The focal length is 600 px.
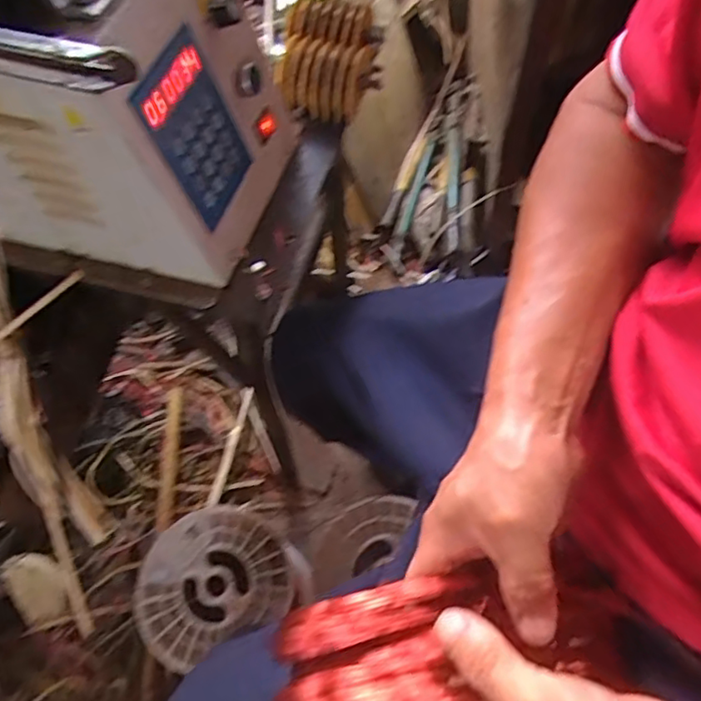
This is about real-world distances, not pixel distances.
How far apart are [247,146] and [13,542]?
2.545ft

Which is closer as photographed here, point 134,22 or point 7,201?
point 134,22

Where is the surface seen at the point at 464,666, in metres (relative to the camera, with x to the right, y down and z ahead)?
(0.053, 0.148, 0.287)

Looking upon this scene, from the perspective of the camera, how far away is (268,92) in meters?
0.558

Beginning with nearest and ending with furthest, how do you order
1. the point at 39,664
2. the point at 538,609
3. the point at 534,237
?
the point at 538,609 < the point at 534,237 < the point at 39,664

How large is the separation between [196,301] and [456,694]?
0.385m

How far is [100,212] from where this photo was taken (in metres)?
0.511

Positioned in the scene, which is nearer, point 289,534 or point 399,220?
point 289,534

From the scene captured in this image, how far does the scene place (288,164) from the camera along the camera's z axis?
0.614 metres

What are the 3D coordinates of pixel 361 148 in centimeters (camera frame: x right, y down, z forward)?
(2.1, -38.6, 113.1)

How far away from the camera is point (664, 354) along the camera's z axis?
0.335m

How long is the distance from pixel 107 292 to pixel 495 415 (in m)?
0.418

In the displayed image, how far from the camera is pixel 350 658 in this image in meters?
0.310

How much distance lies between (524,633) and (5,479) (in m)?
0.443

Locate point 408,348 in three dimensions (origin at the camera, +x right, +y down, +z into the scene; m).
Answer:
(0.054, -0.002, 0.563)

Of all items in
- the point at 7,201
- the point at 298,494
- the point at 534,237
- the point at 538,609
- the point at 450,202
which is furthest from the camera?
the point at 450,202

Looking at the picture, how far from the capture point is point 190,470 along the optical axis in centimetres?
104.5

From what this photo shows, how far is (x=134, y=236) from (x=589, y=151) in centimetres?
37.3

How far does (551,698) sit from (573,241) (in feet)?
0.803

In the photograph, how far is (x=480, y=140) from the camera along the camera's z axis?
1155 mm

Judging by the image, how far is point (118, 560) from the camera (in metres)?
0.912

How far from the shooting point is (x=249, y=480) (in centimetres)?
101.4

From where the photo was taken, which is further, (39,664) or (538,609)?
(39,664)
